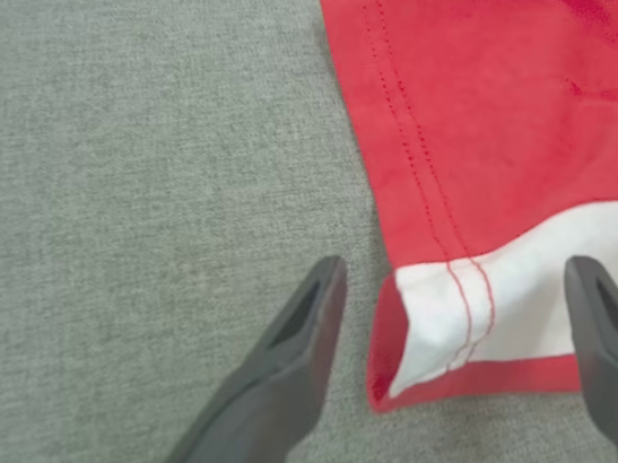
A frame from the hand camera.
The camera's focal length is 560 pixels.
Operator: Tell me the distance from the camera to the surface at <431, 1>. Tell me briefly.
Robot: 167 mm, roughly.
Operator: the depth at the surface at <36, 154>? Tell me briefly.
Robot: Roughly 157 mm from the viewpoint.
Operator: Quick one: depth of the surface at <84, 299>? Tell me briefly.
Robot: Depth: 137 mm.
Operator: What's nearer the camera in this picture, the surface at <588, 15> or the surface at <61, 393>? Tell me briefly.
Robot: The surface at <61, 393>.
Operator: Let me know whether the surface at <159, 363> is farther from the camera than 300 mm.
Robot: Nope
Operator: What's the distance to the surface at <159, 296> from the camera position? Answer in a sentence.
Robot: The camera is 137 mm from the surface at <159, 296>.
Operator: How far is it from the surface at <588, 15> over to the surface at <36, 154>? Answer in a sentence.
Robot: My estimate is 171 mm.
